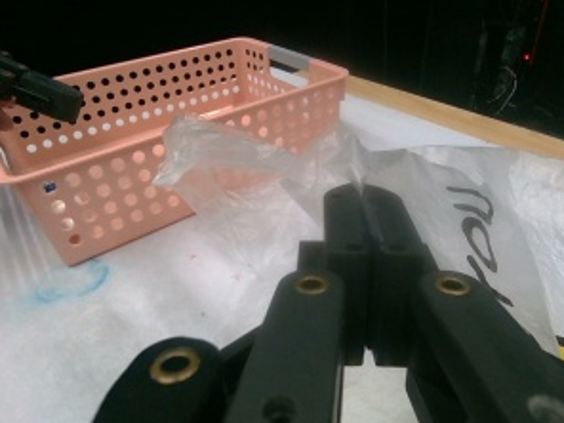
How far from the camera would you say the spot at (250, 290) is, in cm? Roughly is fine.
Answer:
Approximately 29 cm.
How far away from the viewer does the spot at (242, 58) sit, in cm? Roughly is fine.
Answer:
Around 53 cm.
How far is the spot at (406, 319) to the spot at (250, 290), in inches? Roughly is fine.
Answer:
Looks like 8 in.
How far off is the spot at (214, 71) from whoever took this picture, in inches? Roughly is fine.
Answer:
Looks like 21 in.
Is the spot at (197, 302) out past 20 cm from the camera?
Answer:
Yes
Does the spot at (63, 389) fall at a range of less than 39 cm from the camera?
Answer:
Yes
